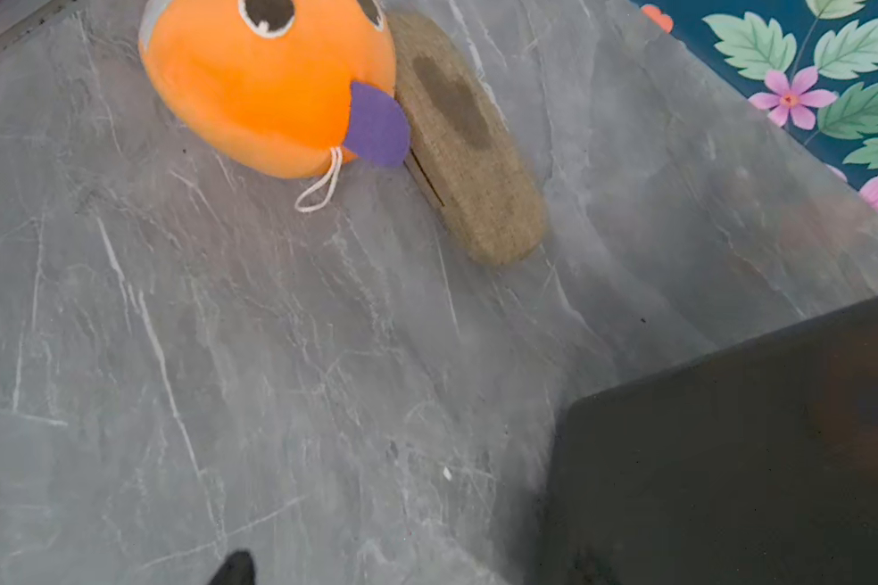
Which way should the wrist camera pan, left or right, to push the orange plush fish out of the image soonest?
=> right
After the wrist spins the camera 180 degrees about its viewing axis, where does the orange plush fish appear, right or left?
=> right
